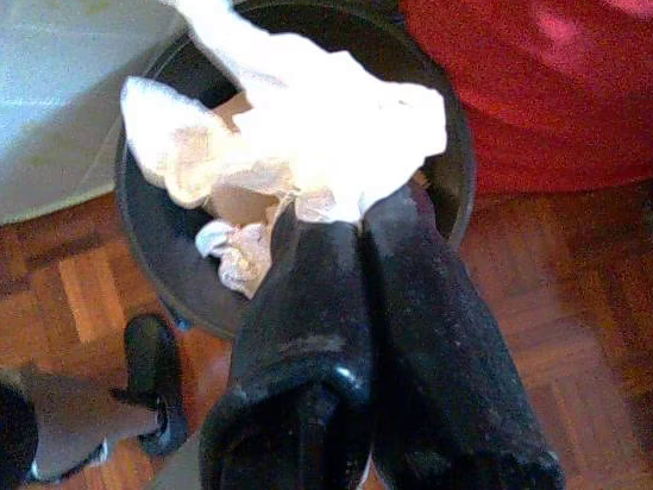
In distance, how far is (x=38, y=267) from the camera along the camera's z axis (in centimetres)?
71.2

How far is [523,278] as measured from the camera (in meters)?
0.65

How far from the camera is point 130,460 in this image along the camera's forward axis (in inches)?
27.10

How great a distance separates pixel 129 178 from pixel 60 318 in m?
0.39

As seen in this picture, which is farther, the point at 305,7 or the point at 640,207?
the point at 640,207

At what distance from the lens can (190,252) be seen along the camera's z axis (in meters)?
0.49

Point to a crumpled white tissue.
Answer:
(294, 136)

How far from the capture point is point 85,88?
0.43 m

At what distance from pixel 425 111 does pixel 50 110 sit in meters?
0.47

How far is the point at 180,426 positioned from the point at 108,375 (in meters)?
0.13

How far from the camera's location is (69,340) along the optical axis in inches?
27.62

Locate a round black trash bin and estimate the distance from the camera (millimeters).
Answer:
[144,255], 414 millimeters

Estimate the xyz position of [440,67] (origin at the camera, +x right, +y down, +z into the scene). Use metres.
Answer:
(0.090, -0.140, 0.373)

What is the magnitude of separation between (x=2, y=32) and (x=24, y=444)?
28.7 cm

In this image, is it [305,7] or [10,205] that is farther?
[10,205]

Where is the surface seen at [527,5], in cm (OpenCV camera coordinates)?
(11.4, -13.7, 26.6)

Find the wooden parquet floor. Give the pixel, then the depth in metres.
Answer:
[538, 313], 0.645 metres

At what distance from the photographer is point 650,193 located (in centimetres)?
62.9

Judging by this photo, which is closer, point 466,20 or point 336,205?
point 336,205

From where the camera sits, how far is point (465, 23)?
0.31 m
